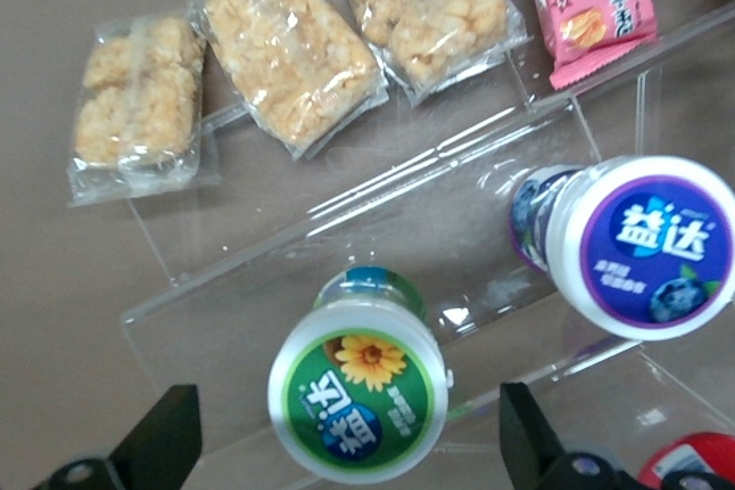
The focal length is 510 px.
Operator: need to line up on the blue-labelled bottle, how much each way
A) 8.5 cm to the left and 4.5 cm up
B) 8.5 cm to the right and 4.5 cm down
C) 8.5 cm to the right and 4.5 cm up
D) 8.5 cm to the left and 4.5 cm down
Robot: C
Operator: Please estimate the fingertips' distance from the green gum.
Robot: 0.5 cm
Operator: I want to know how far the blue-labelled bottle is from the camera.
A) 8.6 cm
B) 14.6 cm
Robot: B
